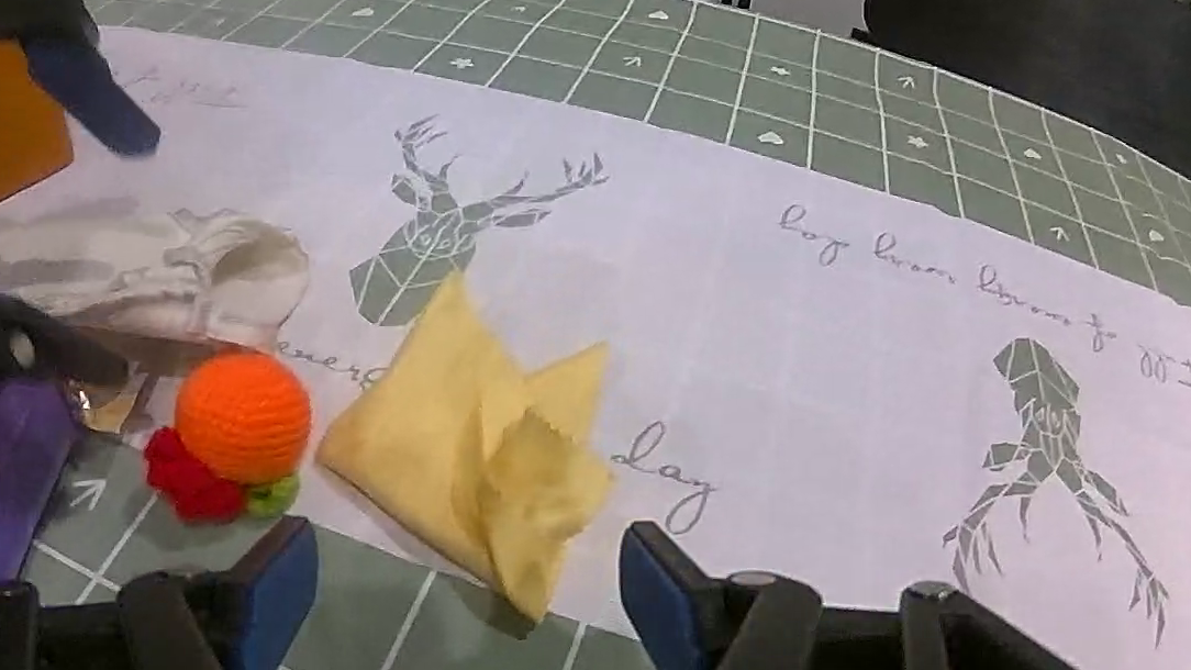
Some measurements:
### If this photo were mirrored left-to-right, would the white runner at pixel <847, 387> then appear to the left of the orange crochet ball at pixel <243, 416>? Return JSON.
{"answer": "yes"}

### Suppose the picture is rotated 270 degrees clockwise. Is the orange crochet ball at pixel <243, 416> then in the bottom or top half? Return JSON.
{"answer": "bottom"}

